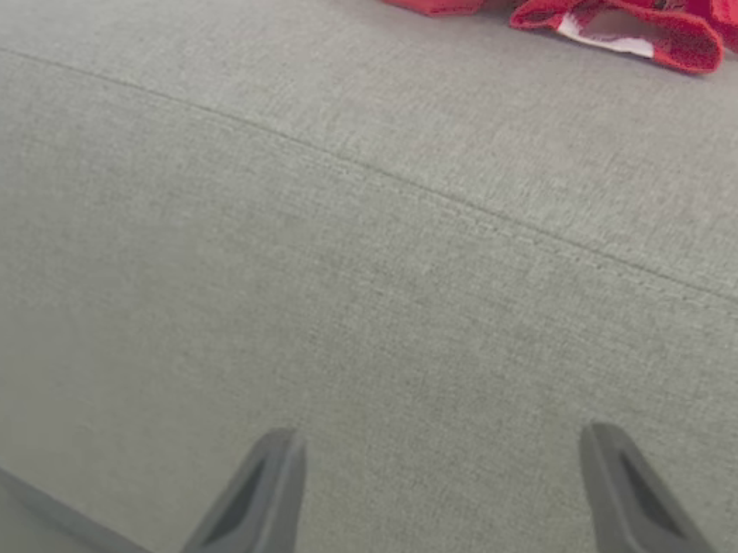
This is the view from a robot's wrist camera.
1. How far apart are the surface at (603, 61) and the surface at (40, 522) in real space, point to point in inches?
18.5
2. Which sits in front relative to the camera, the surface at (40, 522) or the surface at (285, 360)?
surface at (285, 360)
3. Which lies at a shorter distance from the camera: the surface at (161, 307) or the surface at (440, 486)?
surface at (440, 486)
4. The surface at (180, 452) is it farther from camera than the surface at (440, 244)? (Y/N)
Y.
